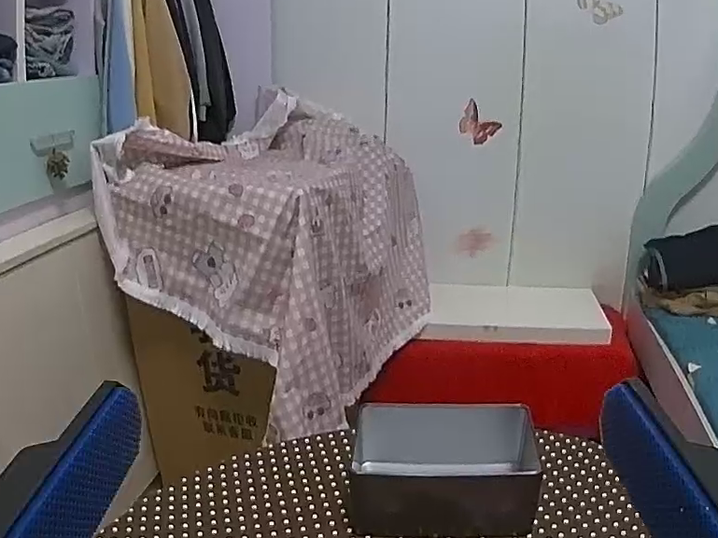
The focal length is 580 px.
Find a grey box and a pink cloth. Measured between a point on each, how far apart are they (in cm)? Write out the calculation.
Grey box: pixel (463, 489), depth: about 38.7 cm
Pink cloth: pixel (281, 237), depth: about 102.1 cm
Gap in the image plane: about 28.7 cm
Depth gap = 102.1 - 38.7 = 63.4 cm
Total distance = sqrt(gap in the image plane^2 + depth gap^2) = sqrt(28.7^2 + 63.4^2) = 69.6 cm
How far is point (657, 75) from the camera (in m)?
1.540
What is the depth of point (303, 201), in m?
1.026
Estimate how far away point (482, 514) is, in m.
0.393
